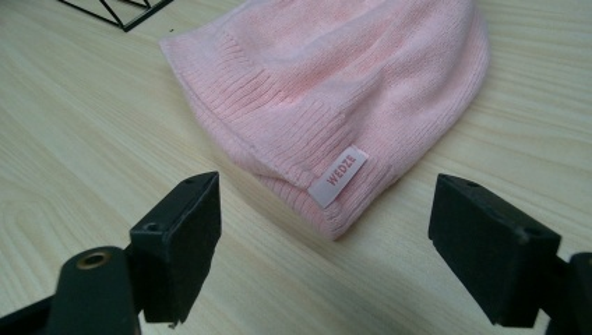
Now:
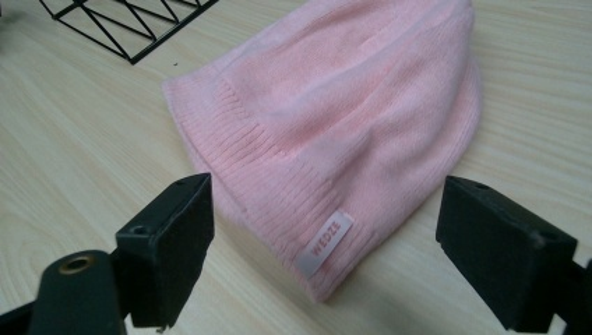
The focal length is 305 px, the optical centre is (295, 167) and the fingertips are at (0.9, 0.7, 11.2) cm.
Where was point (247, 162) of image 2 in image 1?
[253, 109]
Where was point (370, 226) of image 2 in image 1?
[386, 161]
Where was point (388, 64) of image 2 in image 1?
[397, 8]
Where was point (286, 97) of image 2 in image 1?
[290, 49]
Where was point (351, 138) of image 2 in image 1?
[361, 78]
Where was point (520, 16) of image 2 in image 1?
out of view
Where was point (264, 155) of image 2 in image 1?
[270, 102]
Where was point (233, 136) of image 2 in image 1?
[238, 81]
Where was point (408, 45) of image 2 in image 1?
out of view
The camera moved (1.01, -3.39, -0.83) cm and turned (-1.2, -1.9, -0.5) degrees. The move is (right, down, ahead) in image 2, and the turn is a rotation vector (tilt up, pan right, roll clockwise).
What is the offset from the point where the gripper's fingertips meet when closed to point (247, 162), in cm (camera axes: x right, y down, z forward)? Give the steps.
Match in image 1: (253, 109)
Lens distortion: small
With the camera's turn undone = (253, 109) rotated by (1.2, 1.9, 0.5) degrees = (264, 102)
Parallax in y = 102 - 162 = -60 px
Pixels from centre = 102 - 167 = -65 px
Depth = (focal length · move down - pixels from centre · move ahead) / parallax = (305 · (-3.39) - (-65) · (-0.83)) / (-60) = (-1033.95 - 53.95) / (-60) = -1087.9 / (-60) = 18.1 cm
Right of the camera = (x - centre x) · depth / focal length = (247 - 295) · 18.1 / 305 = -2.8 cm
Down from the camera = (y - centre y) · depth / focal length = (162 - 167) · 18.1 / 305 = -0.3 cm
Offset = (right, down, depth) - fingertips = (-2.8, -0.3, 18.1) - (0.9, 0.7, 11.2) = (-3.7, -1.0, 6.9) cm
Is that point where the fingertips would close? no
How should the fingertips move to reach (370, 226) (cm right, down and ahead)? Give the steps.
Match in image 1: (386, 161)
Lens distortion: small
With the camera's turn undone = (386, 161) rotated by (1.2, 1.9, 0.5) degrees = (397, 155)
Parallax in y = 155 - 226 = -71 px
Pixels from centre = 155 - 167 = -12 px
Depth = (focal length · move down - pixels from centre · move ahead) / parallax = (305 · (-3.39) - (-12) · (-0.83)) / (-71) = (-1033.95 - 9.96) / (-71) = -1043.91 / (-71) = 14.7 cm
Right of the camera = (x - centre x) · depth / focal length = (370 - 295) · 14.7 / 305 = 3.6 cm
Down from the camera = (y - centre y) · depth / focal length = (226 - 167) · 14.7 / 305 = 2.8 cm
Offset = (right, down, depth) - fingertips = (3.6, 2.8, 14.7) - (0.9, 0.7, 11.2) = (2.7, 2.1, 3.5) cm
Is that point where the fingertips would close? no
